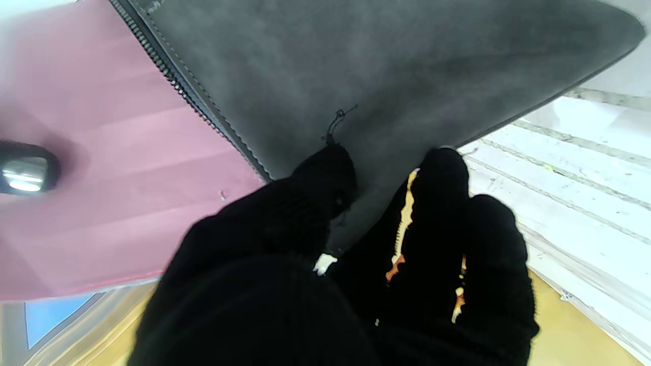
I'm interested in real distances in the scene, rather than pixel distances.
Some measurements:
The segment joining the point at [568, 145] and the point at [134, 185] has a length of 0.314 metres.
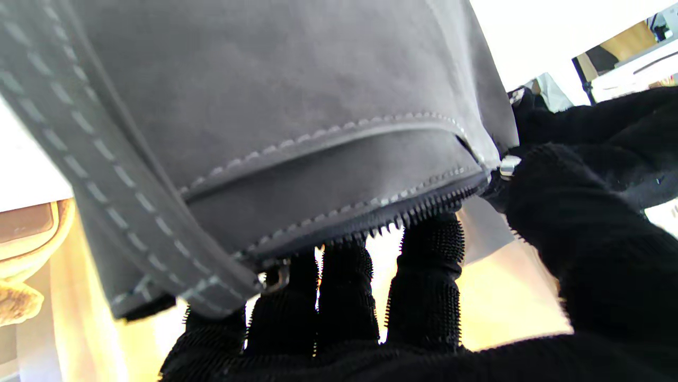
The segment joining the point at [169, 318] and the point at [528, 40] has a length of 0.659 metres.
